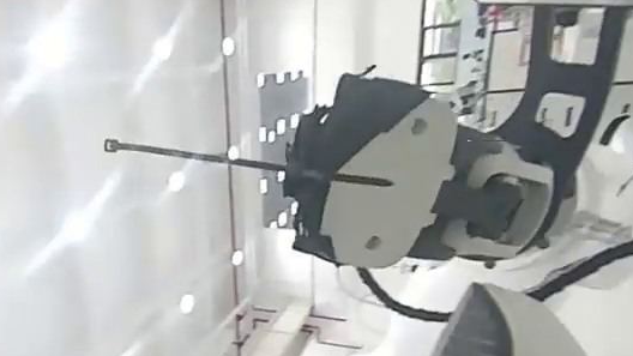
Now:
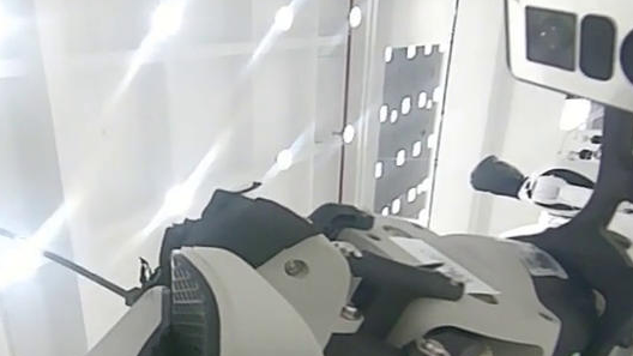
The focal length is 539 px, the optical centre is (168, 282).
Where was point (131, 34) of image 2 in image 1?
[14, 64]
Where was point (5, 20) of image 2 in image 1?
out of view
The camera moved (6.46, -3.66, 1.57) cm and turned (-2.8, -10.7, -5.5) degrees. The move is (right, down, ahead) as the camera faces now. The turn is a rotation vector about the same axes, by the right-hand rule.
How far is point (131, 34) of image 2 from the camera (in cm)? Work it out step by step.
In image 1: (14, 64)
Lens distortion: small
With the camera's turn undone = (14, 64) rotated by (2.8, 10.7, 5.5) degrees = (139, 31)
Parallax in x = 139 - 131 = 8 px, too small to triangulate
Depth ~ 542.5 cm
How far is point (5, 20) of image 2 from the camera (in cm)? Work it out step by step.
In image 1: out of view, so can't triangulate
Depth ~ 484.6 cm
